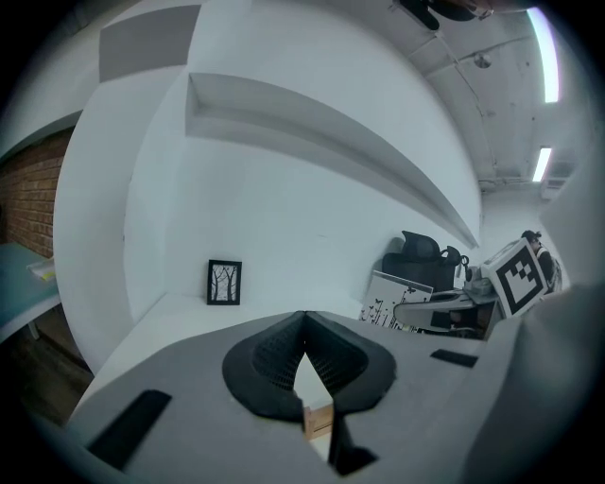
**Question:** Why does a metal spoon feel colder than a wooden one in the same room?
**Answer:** Metal conducts heat away from your hand faster than wood does.

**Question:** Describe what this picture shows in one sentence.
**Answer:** A fisheye view from a gripper with black fingers shows a white room with a small framed picture of bare trees, a cluttered area with a black and white square marker on the right, and a brick wall on the left.

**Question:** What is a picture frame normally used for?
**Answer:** It is used to hold, protect and display a picture or photo.

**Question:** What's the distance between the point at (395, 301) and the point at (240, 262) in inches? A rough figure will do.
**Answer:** 18 in

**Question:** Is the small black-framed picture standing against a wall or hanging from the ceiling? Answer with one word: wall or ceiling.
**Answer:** Wall

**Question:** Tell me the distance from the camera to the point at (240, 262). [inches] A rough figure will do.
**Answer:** 18 in

